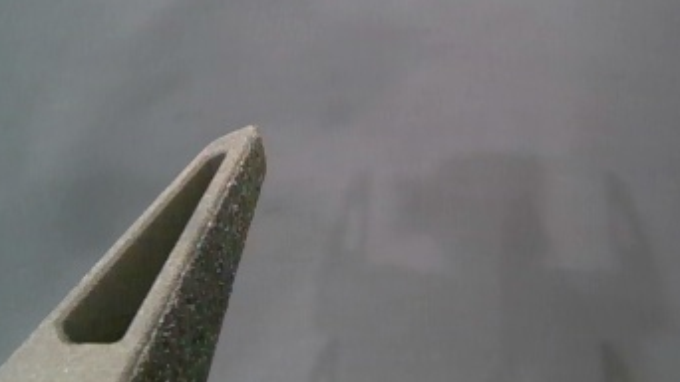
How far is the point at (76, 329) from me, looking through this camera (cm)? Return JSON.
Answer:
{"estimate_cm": 8.8}
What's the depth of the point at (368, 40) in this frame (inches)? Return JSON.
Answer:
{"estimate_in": 11.5}
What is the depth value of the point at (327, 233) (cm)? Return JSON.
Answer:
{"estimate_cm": 25.6}
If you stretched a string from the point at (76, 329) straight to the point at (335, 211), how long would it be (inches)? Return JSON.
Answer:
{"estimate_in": 6.8}
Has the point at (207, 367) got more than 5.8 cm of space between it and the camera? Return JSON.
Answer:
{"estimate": true}
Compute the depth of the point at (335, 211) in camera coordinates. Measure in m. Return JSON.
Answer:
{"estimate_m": 0.259}
